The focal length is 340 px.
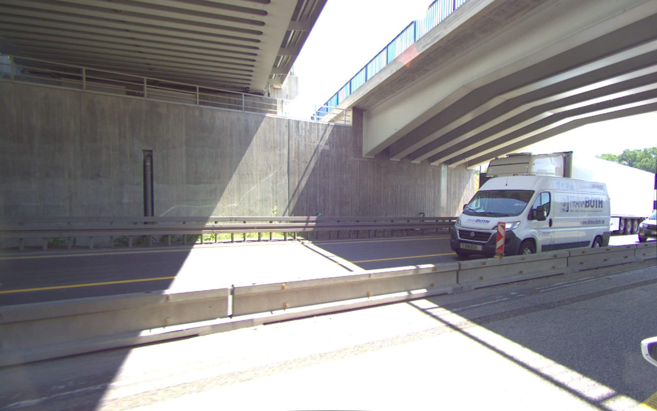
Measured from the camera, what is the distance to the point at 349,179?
2064 cm

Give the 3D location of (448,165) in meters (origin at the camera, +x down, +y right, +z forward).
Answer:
(-3.08, 8.83, 25.29)

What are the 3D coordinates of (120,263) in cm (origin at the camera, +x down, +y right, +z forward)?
(116, -458, 734)

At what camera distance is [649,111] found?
49.8ft

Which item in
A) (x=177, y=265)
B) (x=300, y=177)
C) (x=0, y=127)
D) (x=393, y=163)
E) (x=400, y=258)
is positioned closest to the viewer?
(x=177, y=265)

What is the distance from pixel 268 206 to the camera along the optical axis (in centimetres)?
1790

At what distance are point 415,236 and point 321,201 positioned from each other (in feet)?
21.3

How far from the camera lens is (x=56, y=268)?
22.4 feet

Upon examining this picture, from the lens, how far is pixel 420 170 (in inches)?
933

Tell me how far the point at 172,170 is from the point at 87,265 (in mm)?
8926

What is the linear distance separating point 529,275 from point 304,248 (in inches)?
235

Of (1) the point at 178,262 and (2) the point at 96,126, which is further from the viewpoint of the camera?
(2) the point at 96,126

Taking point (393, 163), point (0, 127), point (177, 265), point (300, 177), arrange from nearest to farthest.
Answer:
point (177, 265), point (0, 127), point (300, 177), point (393, 163)

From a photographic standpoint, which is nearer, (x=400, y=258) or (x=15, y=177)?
(x=400, y=258)

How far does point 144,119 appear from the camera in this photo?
14702mm

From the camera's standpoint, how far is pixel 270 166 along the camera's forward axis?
17876mm

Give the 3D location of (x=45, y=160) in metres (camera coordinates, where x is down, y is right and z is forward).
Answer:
(-1.77, -11.06, 13.06)

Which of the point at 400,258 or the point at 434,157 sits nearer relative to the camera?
the point at 400,258

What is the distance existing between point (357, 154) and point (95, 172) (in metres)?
13.4

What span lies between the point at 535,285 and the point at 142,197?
1531cm

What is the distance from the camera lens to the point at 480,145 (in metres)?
22.1

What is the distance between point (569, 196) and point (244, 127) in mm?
13948

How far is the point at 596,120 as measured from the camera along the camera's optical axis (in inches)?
679
